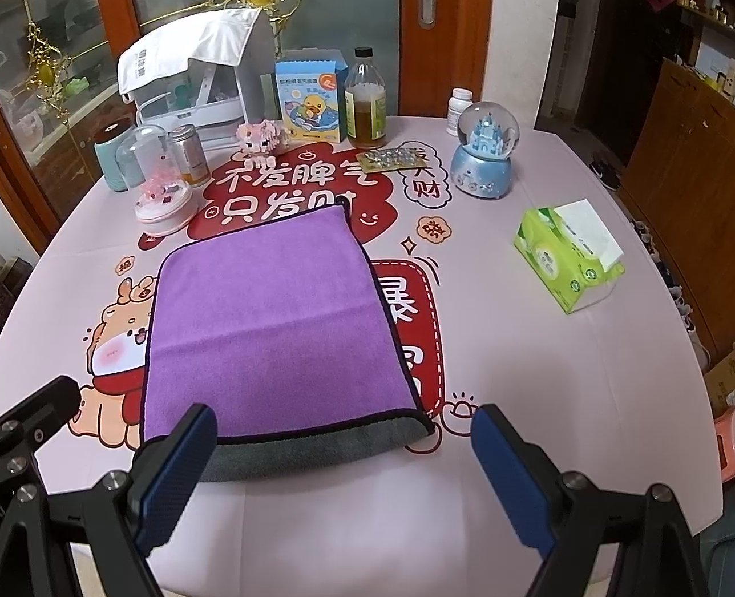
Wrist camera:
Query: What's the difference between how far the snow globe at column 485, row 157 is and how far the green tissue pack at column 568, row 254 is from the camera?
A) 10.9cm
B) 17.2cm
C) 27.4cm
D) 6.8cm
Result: A)
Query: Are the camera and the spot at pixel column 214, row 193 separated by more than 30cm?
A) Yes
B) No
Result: A)
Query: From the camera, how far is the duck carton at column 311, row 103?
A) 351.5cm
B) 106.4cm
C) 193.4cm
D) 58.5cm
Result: D)
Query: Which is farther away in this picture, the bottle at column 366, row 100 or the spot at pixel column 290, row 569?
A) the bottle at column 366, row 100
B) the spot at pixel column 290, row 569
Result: A)
